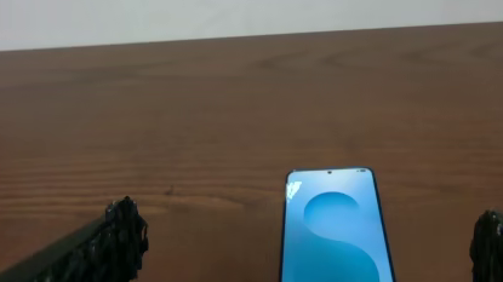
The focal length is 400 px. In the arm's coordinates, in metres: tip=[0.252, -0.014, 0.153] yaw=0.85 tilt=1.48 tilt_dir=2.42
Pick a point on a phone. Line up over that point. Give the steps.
Phone: pixel (337, 278)
Going straight down, the gripper lands: below the picture
Error right in the picture ≈ 0.014 m
Error up in the picture ≈ 0.090 m
Picture right, in the arm's axes = (cos(yaw), sin(yaw)) = (cos(0.85), sin(0.85)) = (0.660, 0.751)
Picture up, in the arm's axes = (-sin(yaw), cos(yaw)) = (-0.751, 0.660)
Move = error right × picture right + error up × picture up = 0.014 × (0.660, 0.751) + 0.090 × (-0.751, 0.660) = (-0.058, 0.070) m
Target = tip + move = (0.252, -0.014) + (-0.058, 0.070) = (0.194, 0.056) m
Distance to move = √((-0.058)² + 0.070²) = 0.091 m
Lined up before the move (within 0.02 m)? 0.091 ≥ 0.02, so no
